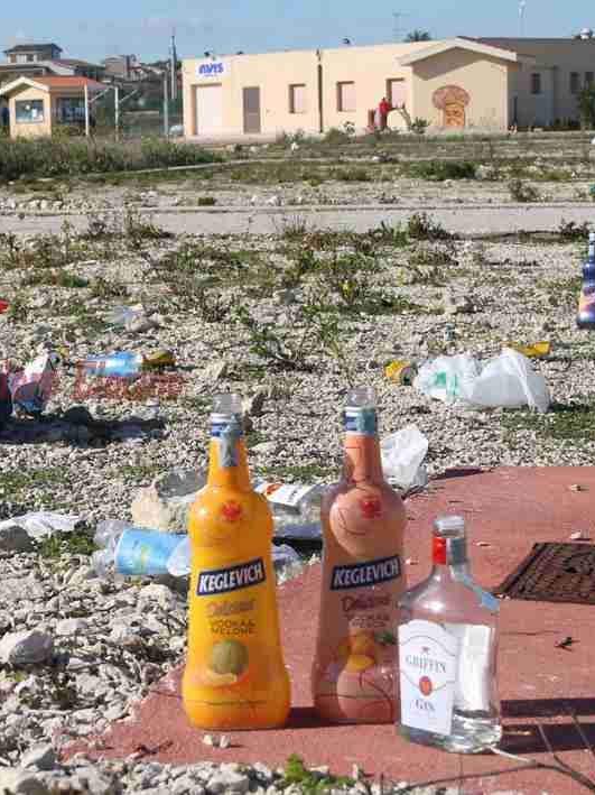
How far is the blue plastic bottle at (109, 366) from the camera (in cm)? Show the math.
Edge pixels: (81, 364), (144, 364)
Real size: about 32.0 cm
Size in the image = 144 - 81 = 63 px
Focal length: about 1590 px
Depth = focal length * real size / size in the image = 1590 * 32.0 / 63 = 807.6 cm
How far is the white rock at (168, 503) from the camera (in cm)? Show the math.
Edge pixels: (132, 522), (204, 470)
Real size: about 29.9 cm
Size in the image = sqrt((204 - 132)^2 + (522 - 470)^2) = 89 px
Depth = focal length * real size / size in the image = 1590 * 29.9 / 89 = 534.2 cm
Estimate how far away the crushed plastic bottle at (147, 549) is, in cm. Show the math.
Edge pixels: (95, 541), (189, 560)
Real size: about 29.2 cm
Size in the image = sqrt((189 - 95)^2 + (560 - 541)^2) = 96 px
Depth = focal length * real size / size in the image = 1590 * 29.2 / 96 = 483.6 cm
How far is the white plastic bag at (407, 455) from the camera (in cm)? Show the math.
Edge pixels: (405, 426), (405, 493)
Real size: about 24.7 cm
Size in the image = 493 - 426 = 67 px
Depth = focal length * real size / size in the image = 1590 * 24.7 / 67 = 586.2 cm
